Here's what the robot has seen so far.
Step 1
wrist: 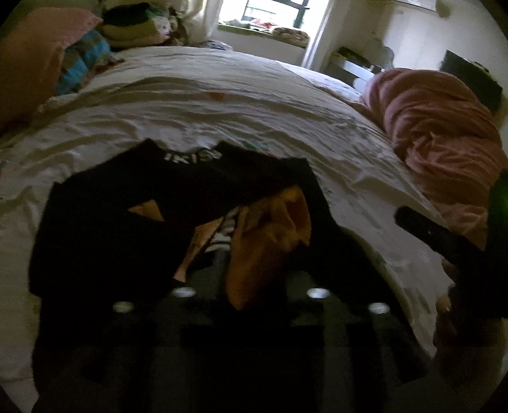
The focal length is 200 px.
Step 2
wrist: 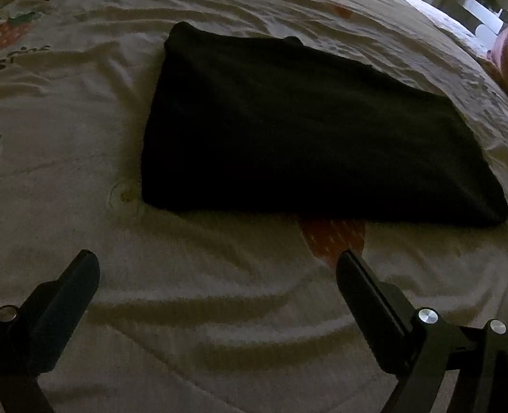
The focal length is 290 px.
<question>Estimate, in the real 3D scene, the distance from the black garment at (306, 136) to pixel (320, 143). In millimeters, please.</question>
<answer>Straight line: 13mm.</answer>
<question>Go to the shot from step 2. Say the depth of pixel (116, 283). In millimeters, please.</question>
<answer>Looks like 145mm.</answer>
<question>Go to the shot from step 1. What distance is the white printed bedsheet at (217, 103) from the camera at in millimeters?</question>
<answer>It's roughly 431mm from the lens.</answer>
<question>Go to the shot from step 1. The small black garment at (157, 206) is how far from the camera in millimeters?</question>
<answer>214mm from the camera.</answer>
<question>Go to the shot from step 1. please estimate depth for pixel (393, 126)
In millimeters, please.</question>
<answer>Roughly 582mm.</answer>
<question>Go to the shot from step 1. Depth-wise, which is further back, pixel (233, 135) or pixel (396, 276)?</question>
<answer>Pixel (233, 135) is deeper.</answer>
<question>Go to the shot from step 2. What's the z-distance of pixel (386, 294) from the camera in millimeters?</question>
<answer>It's 81mm away.</answer>
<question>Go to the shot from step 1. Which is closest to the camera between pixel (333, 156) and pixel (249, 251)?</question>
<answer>That's pixel (249, 251).</answer>
